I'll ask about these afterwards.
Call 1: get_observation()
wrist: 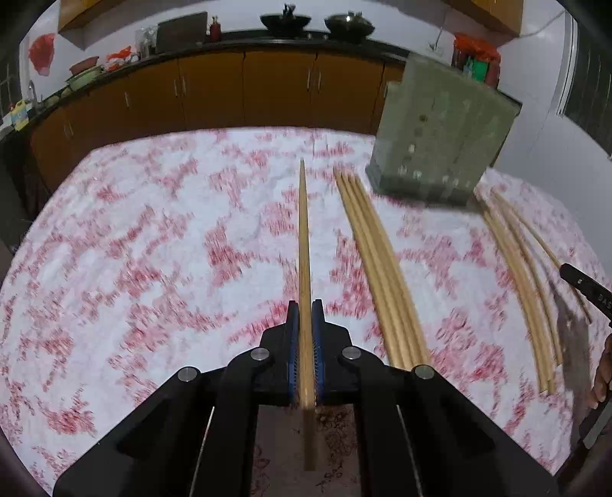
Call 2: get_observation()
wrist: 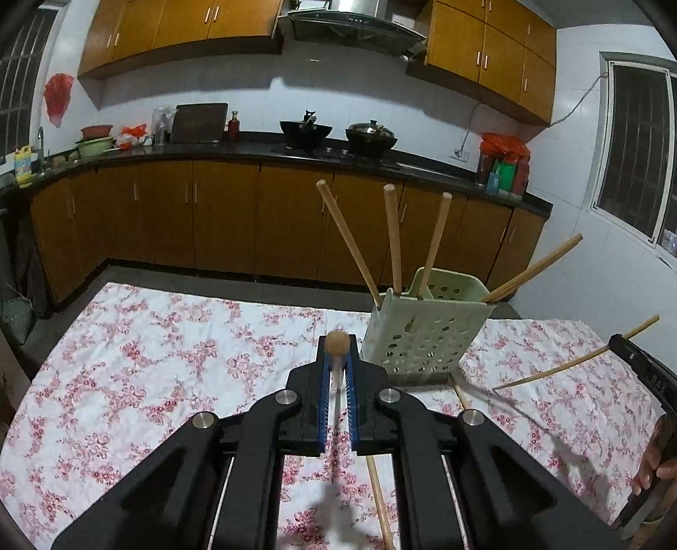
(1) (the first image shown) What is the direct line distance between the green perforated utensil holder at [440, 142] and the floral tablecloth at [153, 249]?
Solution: 26.4 cm
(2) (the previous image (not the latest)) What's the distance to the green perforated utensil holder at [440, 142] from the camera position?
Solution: 17.6 cm
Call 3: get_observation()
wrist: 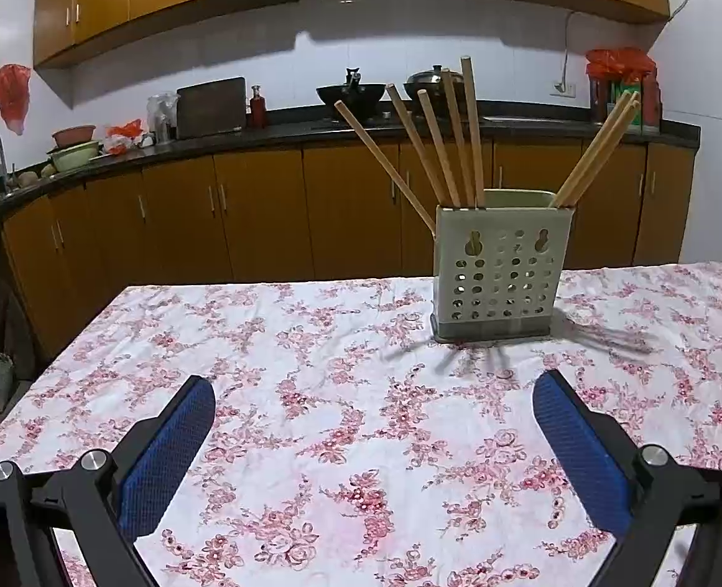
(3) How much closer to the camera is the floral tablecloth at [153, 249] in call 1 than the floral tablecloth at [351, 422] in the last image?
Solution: 14.1 cm
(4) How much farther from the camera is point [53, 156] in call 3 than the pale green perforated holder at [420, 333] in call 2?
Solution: 134.8 cm
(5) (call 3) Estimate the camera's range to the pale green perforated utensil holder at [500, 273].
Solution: 35.0 cm
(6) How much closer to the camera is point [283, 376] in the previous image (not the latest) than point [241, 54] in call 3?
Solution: 139.4 cm
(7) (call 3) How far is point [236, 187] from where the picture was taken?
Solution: 149.0 cm
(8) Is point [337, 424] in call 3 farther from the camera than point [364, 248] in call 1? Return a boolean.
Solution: true
